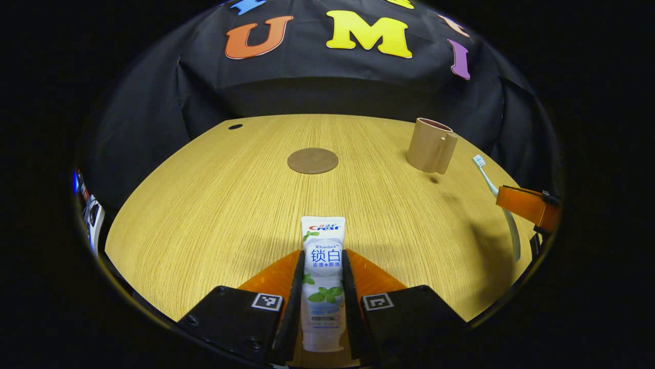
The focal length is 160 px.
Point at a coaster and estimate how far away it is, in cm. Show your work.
Pixel: (312, 160)
Edges: (287, 160), (338, 160)
Apparent size = 338 − 287 = 51 px
Real size ≈ 8.4 cm
Depth = focal length × real size / apparent size = 160 × 8.4 / 51 = 26.4 cm
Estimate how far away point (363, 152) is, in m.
0.300
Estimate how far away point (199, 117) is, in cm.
48.7
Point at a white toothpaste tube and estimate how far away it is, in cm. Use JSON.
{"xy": [324, 228], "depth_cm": 14.5}
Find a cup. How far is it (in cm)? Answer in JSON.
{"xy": [433, 142], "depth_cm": 20.9}
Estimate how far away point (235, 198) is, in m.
0.187
